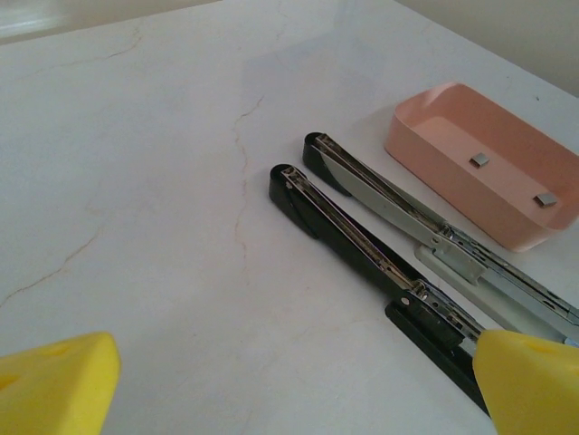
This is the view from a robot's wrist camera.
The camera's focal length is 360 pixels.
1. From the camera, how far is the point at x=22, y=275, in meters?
0.231 metres
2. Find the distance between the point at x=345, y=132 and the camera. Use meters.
0.379 metres
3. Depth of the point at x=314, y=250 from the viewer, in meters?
0.281 metres
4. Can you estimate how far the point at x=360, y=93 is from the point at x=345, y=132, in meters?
0.082 metres
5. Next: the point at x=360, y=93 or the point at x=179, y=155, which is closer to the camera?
the point at x=179, y=155
